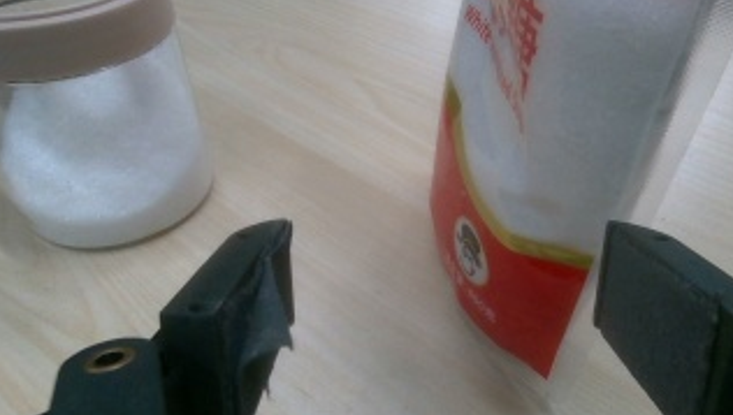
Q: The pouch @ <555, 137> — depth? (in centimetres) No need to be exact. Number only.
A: 11
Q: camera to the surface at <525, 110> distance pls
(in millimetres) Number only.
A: 113
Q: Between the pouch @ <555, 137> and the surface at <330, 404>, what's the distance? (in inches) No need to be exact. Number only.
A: 4
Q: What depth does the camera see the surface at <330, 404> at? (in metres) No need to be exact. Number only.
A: 0.16
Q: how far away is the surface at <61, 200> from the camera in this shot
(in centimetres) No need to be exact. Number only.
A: 19
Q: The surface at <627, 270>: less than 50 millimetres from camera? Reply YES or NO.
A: NO
